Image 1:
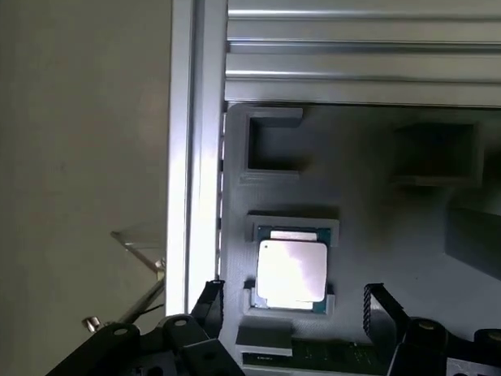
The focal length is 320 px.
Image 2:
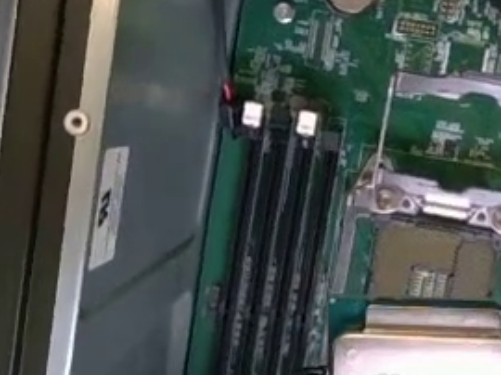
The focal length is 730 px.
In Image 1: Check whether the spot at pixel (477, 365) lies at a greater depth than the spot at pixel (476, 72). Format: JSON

{"answer": false}

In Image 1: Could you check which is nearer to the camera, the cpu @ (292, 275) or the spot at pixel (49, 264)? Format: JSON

{"answer": "cpu @ (292, 275)"}

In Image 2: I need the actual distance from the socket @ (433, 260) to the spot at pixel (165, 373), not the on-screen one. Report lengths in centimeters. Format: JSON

{"answer_cm": 11.3}

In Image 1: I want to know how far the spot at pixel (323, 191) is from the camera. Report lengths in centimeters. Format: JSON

{"answer_cm": 20.0}

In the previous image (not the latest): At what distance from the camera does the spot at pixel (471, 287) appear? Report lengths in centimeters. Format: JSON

{"answer_cm": 19.8}

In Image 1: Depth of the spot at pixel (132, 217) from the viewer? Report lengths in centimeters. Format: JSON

{"answer_cm": 103.0}

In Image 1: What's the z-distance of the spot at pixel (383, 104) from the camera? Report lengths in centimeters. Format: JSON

{"answer_cm": 20.0}

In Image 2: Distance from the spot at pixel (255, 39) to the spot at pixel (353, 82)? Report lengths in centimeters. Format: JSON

{"answer_cm": 4.2}

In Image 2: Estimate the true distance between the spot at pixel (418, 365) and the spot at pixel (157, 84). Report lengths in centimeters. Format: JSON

{"answer_cm": 11.4}

